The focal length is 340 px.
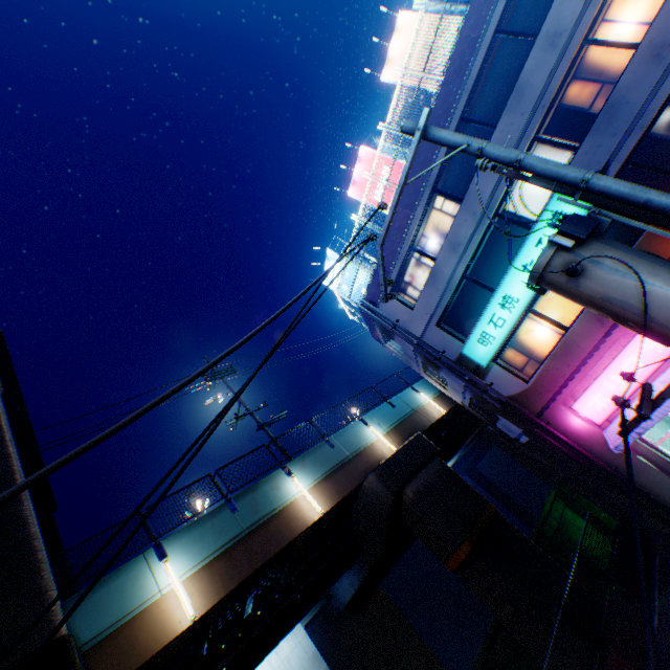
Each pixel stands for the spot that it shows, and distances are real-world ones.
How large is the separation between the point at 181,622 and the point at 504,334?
578 inches

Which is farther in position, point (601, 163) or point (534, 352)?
point (534, 352)

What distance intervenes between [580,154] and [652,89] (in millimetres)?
2097

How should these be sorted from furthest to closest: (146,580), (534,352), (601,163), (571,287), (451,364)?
(451,364) → (534,352) → (601,163) → (146,580) → (571,287)

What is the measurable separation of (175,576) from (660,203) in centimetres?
1355

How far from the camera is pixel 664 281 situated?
346cm

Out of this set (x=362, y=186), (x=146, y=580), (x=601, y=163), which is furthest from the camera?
(x=362, y=186)

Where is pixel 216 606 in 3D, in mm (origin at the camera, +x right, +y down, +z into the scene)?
(-3838, 8775, 10820)

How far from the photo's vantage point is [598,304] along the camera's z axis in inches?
152

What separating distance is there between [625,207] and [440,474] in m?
13.8

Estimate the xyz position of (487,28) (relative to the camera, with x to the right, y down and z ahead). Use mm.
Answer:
(5524, -11104, 12148)

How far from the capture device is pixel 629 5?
33.1ft

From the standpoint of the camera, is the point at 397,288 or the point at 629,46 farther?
the point at 397,288

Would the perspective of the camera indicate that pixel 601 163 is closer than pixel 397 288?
Yes

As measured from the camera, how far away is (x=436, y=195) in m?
15.4

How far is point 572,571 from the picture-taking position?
1121 cm

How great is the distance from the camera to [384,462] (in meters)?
14.8

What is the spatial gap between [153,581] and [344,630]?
47.9 ft

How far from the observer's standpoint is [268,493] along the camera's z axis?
13016 mm

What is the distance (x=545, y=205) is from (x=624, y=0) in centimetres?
593

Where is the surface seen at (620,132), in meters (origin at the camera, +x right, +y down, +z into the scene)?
(8.85, -6.29, 10.40)

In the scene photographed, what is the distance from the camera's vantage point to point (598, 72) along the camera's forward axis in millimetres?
10875

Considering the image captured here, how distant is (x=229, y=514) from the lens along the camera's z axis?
472 inches
